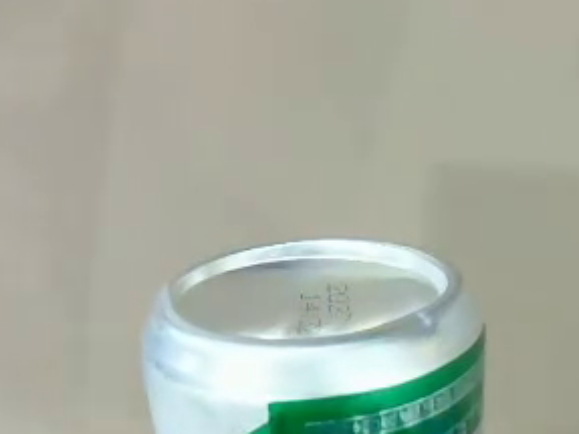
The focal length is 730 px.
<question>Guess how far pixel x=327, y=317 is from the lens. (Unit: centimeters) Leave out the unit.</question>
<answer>10.2</answer>
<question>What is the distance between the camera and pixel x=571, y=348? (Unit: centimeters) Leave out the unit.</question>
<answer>21.8</answer>
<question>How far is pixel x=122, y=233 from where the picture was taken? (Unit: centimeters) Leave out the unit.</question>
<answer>28.9</answer>
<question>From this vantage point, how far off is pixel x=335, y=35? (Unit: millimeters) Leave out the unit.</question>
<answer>240</answer>
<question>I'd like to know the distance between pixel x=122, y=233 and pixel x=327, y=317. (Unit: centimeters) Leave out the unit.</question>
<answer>20.1</answer>
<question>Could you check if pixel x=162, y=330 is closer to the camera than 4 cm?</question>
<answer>No</answer>
